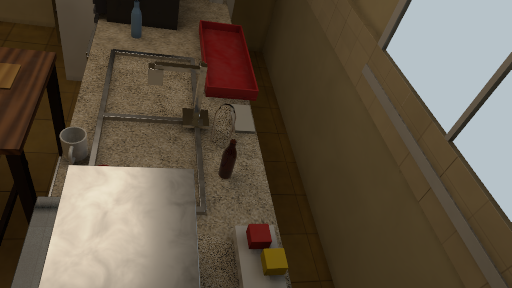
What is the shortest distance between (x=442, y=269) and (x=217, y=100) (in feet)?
3.502

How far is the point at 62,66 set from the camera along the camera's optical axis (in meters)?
2.926

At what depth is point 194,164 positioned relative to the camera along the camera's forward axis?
1296 millimetres

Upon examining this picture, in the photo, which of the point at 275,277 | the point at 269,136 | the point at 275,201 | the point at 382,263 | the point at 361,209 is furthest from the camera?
the point at 269,136

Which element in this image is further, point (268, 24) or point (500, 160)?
point (268, 24)

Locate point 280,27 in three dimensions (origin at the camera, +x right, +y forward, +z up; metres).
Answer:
(0.212, 3.254, 1.006)

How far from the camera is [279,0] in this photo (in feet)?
10.881

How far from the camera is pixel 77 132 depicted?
47.05 inches

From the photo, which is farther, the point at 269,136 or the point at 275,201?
the point at 269,136

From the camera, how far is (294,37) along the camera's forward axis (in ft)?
9.559

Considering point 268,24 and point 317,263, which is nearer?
point 317,263

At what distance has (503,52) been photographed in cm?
114.5

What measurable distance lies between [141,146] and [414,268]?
1150 millimetres

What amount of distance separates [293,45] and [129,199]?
237.9cm

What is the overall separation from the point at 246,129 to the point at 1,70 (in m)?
1.008

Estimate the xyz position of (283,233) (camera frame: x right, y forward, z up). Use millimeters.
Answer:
(167, 2290, -544)

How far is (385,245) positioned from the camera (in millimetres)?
1683

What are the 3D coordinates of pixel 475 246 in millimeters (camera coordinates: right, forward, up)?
(681, 1170, -318)

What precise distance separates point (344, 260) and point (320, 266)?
21.0cm

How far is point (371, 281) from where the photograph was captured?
1773 millimetres

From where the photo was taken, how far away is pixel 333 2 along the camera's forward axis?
221.6 centimetres

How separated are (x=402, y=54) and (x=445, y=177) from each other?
0.583 m

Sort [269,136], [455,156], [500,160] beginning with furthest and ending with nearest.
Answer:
[269,136], [455,156], [500,160]
